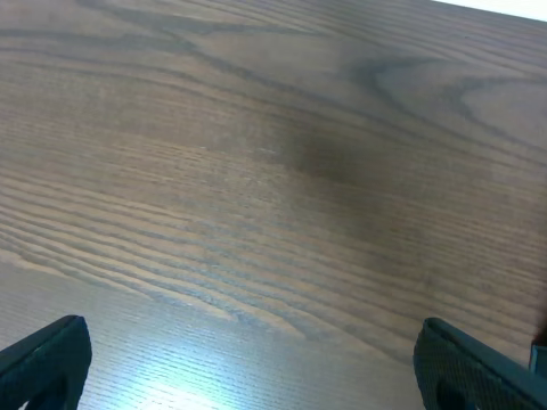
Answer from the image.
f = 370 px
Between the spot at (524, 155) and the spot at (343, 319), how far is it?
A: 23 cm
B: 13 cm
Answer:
A
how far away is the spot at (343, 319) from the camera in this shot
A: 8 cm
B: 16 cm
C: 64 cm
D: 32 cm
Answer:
D
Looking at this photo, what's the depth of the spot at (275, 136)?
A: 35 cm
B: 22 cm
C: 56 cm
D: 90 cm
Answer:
A
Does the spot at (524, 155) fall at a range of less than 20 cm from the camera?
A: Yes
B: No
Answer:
B
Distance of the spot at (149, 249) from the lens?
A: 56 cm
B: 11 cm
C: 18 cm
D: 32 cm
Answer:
D
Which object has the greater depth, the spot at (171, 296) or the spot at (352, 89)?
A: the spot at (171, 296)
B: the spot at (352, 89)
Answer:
B
